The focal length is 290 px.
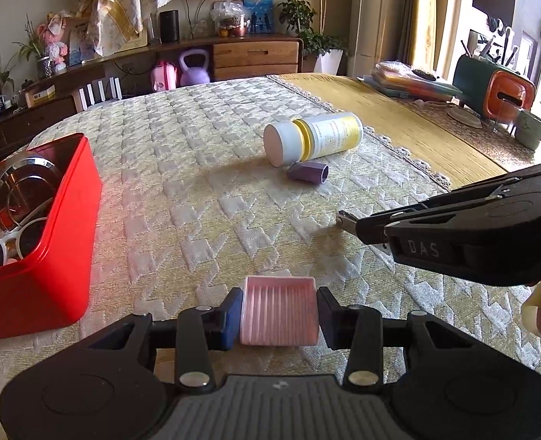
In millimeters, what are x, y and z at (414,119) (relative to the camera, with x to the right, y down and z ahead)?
(252, -179, 441)

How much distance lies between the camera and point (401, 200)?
25.8cm

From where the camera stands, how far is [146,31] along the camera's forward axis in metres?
1.353

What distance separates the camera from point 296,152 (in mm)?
275

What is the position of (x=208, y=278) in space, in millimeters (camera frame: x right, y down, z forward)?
(-42, 39, 188)

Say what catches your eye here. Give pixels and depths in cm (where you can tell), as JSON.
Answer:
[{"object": "red bin", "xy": [56, 238], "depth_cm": 14.0}, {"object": "pink ribbed box", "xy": [279, 311], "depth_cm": 14.8}, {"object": "metal bowl", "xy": [25, 190]}]

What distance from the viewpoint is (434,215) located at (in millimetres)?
106

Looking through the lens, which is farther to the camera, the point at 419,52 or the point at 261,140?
the point at 419,52

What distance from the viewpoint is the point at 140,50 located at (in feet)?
4.392

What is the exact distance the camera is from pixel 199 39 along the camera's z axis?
1.461 m

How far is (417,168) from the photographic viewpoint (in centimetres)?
30.6

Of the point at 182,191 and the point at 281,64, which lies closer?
the point at 182,191

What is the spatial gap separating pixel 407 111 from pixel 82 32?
74.83 inches

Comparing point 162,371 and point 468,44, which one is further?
point 468,44

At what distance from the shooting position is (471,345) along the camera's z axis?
0.061m

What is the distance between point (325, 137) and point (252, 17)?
5.747 ft

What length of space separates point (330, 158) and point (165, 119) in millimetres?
263

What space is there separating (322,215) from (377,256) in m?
0.060
